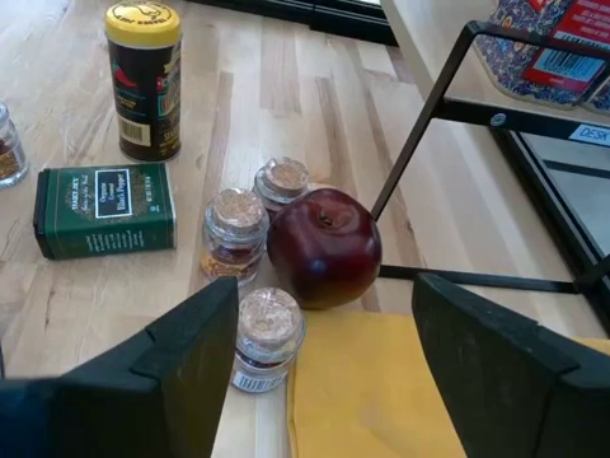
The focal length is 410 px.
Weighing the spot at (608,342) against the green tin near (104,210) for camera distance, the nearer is the green tin near (104,210).
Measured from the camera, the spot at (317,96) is 17.7in away.
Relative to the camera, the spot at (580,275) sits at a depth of 13.8in.
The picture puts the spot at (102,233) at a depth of 9.7in.
